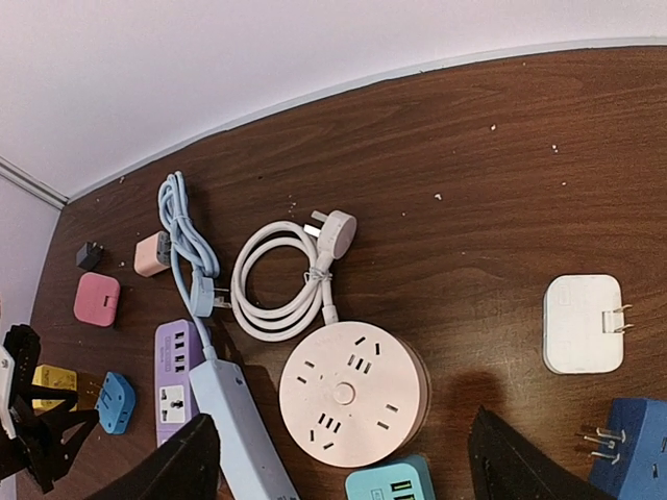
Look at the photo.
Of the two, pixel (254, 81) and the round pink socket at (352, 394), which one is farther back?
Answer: pixel (254, 81)
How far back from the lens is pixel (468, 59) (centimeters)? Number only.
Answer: 32.7
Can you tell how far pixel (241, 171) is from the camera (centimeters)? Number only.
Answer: 39.1
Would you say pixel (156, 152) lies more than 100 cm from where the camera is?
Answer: no
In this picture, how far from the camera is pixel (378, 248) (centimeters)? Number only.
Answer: 28.4
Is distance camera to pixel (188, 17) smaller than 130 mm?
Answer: no
